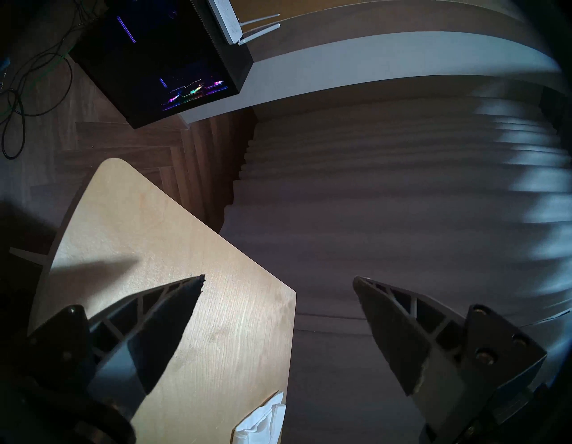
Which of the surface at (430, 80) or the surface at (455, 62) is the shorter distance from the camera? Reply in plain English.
In this photo, of the surface at (430, 80) and the surface at (455, 62), the one closer to the camera is the surface at (455, 62).
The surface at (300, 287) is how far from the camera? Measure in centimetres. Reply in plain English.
The distance from the camera to the surface at (300, 287) is 117.6 cm.
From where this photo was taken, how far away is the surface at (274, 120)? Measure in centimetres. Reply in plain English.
As far as I can tell, the surface at (274, 120) is 197.3 cm from the camera.
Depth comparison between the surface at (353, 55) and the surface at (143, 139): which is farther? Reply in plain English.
Comparing how far the surface at (353, 55) and the surface at (143, 139) are from the camera, the farther is the surface at (143, 139).
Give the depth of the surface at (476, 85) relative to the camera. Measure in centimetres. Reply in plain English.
Relative to the camera, the surface at (476, 85) sits at a depth of 138.7 cm.
